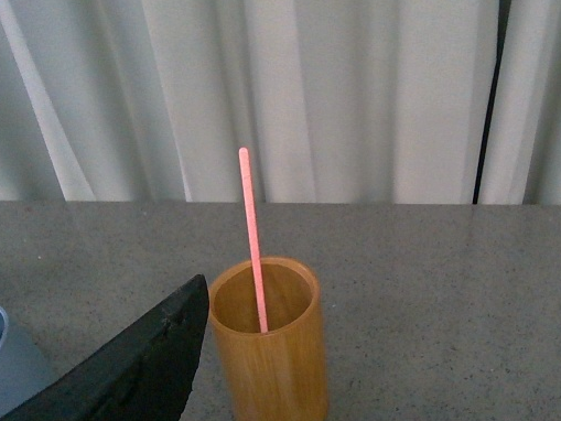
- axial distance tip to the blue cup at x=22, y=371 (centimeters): 12.5
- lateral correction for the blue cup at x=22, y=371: left
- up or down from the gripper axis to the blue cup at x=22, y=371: down
